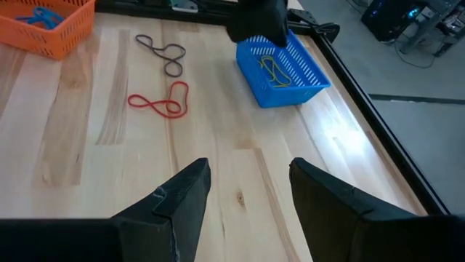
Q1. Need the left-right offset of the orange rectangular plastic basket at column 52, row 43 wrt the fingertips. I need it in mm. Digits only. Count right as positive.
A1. -242

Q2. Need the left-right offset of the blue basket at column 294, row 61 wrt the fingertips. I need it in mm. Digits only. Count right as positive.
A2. 103

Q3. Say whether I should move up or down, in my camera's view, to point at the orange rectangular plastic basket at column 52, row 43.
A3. up

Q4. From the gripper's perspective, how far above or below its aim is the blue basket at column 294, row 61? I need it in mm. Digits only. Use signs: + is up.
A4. 19

